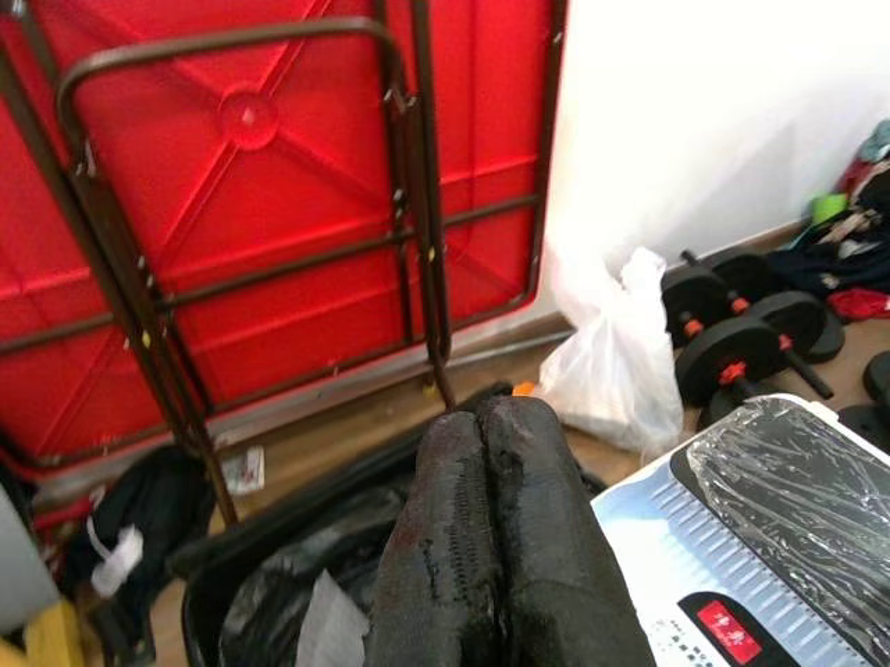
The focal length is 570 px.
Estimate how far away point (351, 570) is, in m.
0.652
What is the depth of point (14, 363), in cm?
69.0
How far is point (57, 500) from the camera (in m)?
0.918
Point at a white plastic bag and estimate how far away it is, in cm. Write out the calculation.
Position in the image: (607, 381)
Endpoints: (604, 263), (610, 440)
Size in the image = √((610 - 604)² + (440 - 263)²) = 177 px
Physical size ≈ 32.3 cm
Distance from the camera = focal length · physical size / size in the image = 570 · 32.3 / 177 = 104.0 cm
